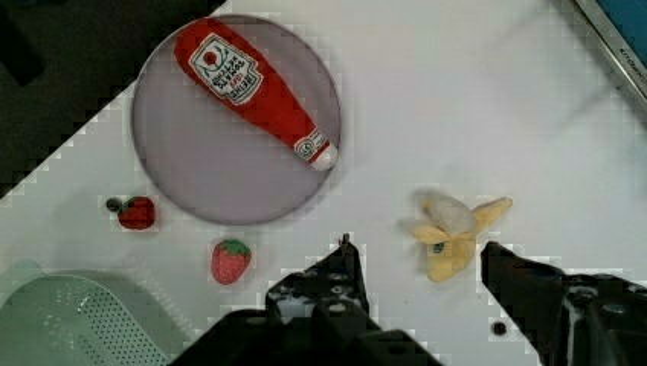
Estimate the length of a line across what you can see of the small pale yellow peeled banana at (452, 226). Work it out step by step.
Real size ≈ 7.7 cm
Endpoints: (423, 205), (475, 243)
Size in the image = √((475 - 423)² + (243 - 205)²) = 64 px
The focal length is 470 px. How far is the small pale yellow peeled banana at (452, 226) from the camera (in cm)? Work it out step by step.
Depth = focal length · real size / size in the image = 470 · 7.7 / 64 = 56.5 cm
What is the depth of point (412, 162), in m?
0.59
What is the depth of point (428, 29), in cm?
59.3
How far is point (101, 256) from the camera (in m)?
0.58
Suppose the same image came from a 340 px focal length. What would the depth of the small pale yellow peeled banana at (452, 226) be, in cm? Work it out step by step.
Depth = focal length · real size / size in the image = 340 · 7.7 / 64 = 40.9 cm
